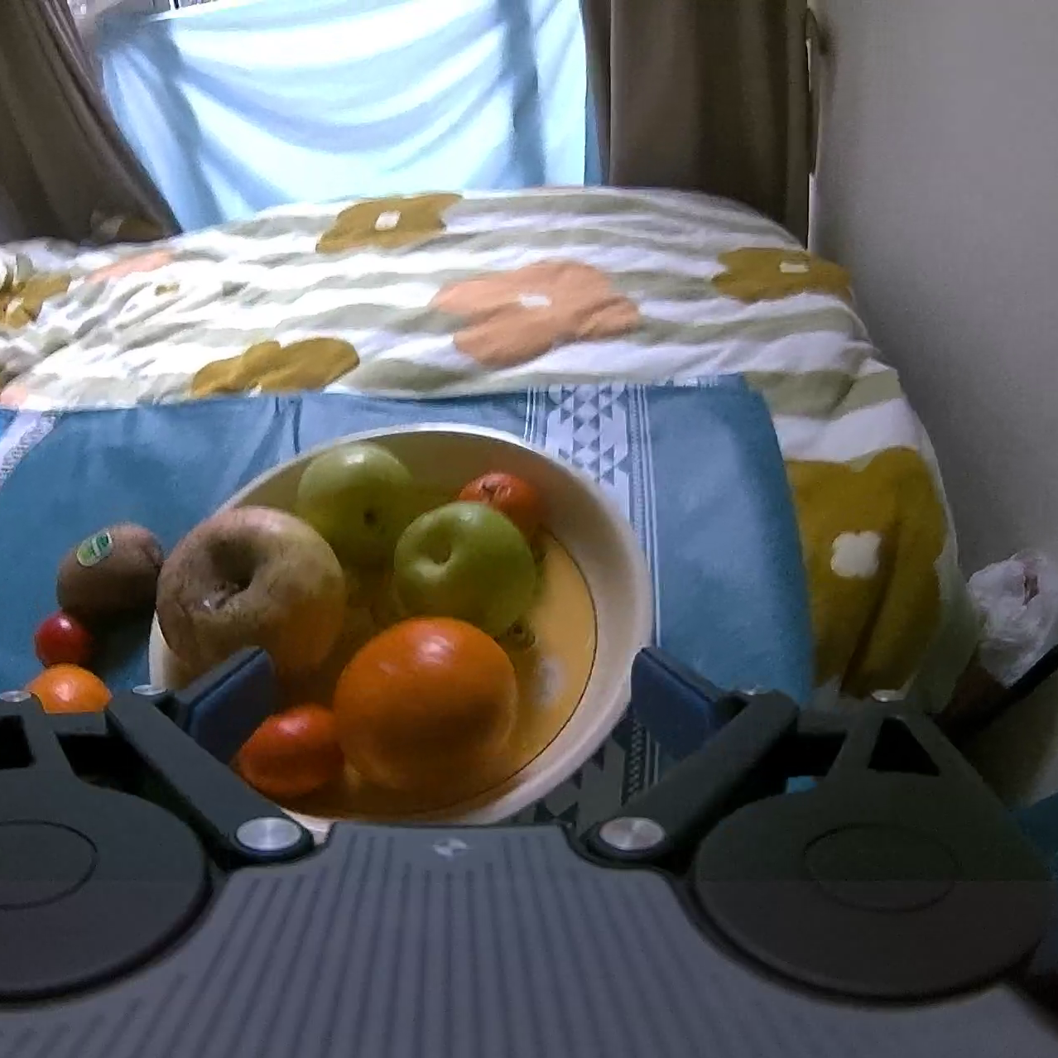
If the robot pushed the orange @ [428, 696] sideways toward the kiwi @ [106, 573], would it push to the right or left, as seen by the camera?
left
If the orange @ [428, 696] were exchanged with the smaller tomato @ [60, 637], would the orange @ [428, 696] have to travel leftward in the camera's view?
yes
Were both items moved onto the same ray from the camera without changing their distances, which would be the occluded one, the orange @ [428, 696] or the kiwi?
the kiwi
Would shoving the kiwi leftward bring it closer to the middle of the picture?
no
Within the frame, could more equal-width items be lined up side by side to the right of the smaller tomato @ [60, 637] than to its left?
yes
